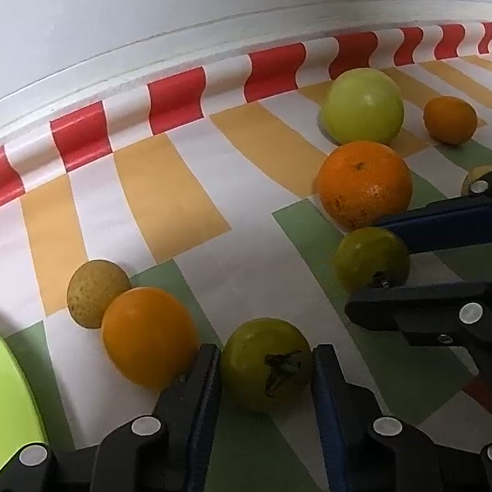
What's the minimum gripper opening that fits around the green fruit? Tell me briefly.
Approximately 2.6 cm.
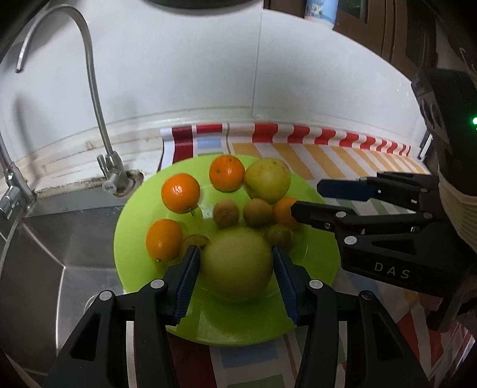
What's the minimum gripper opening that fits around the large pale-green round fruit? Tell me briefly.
Approximately 4.2 cm.
